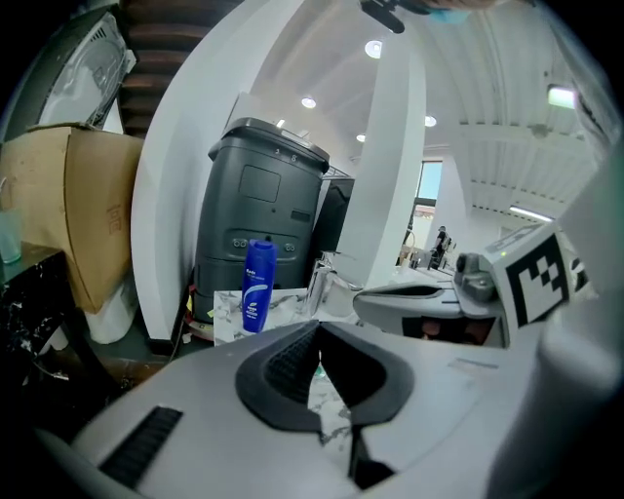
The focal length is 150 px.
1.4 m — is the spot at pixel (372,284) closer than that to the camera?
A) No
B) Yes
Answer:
B
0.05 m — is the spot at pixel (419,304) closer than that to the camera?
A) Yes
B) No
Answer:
B
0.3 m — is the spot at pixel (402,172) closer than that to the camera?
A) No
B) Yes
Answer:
A
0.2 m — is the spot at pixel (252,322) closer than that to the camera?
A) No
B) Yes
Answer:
A
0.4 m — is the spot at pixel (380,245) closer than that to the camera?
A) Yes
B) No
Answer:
B
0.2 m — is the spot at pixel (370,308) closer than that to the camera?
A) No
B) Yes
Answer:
B
